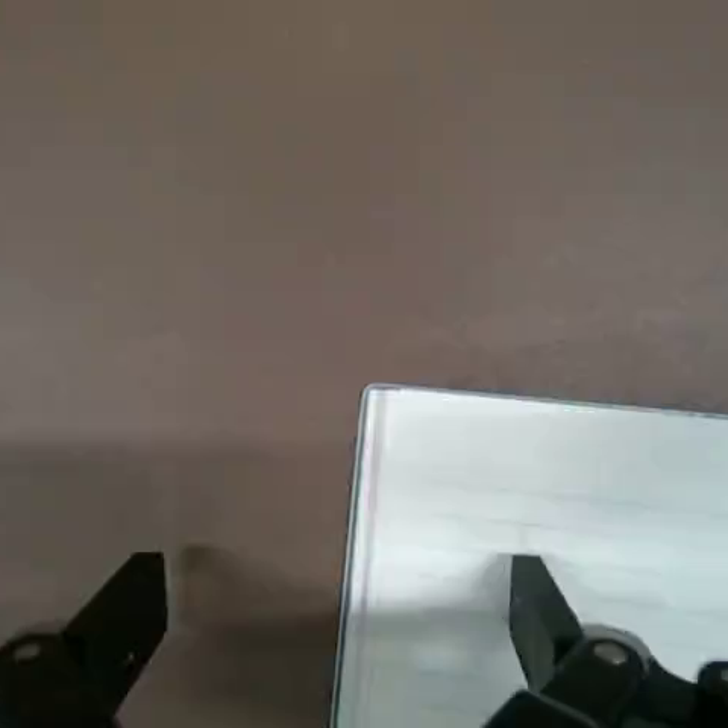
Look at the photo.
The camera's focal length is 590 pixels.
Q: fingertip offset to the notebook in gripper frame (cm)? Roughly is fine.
Right by 9cm, then up by 1cm, then back by 1cm

